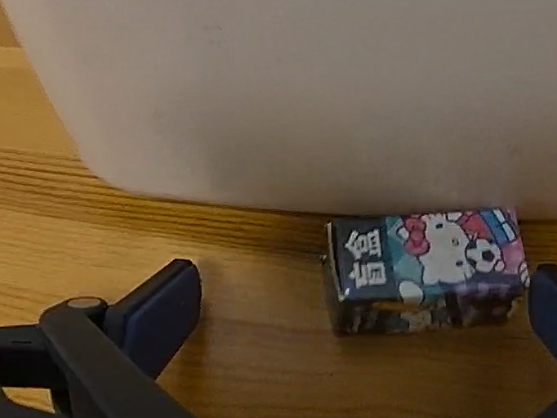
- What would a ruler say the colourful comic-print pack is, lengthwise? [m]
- About 0.052m
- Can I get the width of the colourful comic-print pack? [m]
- About 0.032m
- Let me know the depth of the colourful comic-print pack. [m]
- About 0.151m
